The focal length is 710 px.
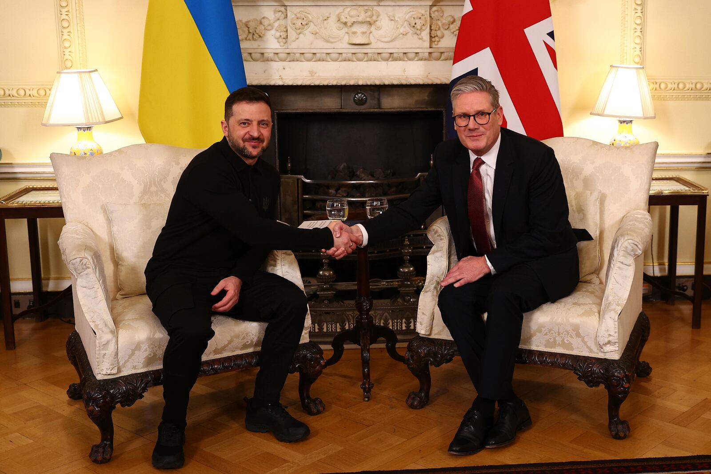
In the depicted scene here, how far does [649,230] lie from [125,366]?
1.84 metres

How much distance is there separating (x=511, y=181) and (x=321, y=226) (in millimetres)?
710

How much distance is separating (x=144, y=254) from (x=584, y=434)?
67.0 inches

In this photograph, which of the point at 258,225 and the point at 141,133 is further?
the point at 141,133

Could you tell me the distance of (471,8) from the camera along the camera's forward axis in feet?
11.7

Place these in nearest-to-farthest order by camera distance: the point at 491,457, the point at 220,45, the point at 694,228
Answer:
the point at 491,457
the point at 220,45
the point at 694,228

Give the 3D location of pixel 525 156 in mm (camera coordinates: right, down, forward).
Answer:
(601, -286, 2521)

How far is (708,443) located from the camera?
7.72ft

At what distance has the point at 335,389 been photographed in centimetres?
292

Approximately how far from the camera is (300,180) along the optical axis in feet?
12.6

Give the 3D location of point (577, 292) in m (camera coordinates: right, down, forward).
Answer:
(0.79, 0.20, 2.54)

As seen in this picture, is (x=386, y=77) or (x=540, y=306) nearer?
(x=540, y=306)

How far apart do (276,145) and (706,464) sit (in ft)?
8.58

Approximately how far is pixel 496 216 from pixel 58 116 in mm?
2225

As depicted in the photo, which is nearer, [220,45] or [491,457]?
[491,457]

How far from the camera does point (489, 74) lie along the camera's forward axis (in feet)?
11.7

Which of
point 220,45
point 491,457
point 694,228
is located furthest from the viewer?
point 694,228

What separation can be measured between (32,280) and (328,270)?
174cm

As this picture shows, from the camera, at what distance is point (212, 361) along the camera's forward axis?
2.40 meters

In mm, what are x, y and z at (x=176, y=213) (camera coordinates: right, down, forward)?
(-628, -81, 2500)

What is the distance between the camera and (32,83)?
3.78 m

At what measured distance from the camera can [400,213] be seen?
8.99 ft

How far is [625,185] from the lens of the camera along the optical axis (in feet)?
9.05
